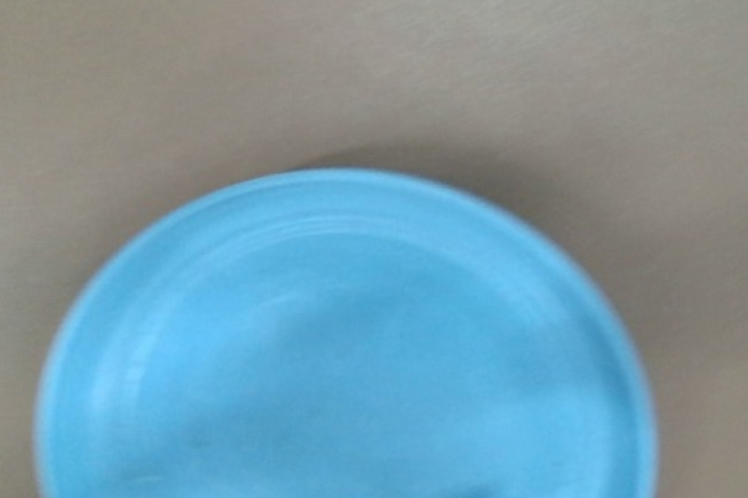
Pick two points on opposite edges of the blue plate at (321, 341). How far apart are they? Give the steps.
Real size ≈ 18.9 cm
Edges: (40, 396), (650, 406)
Size in the image = sqrt((650 - 40)^2 + (406 - 396)^2) = 610 px
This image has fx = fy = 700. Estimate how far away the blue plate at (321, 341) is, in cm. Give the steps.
Depth = focal length * real size / size in the image = 700 * 18.9 / 610 = 21.7 cm
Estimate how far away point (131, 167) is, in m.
0.222
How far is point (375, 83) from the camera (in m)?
0.212
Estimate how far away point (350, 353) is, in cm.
23.3
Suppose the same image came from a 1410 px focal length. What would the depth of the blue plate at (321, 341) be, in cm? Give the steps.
Depth = focal length * real size / size in the image = 1410 * 18.9 / 610 = 43.7 cm
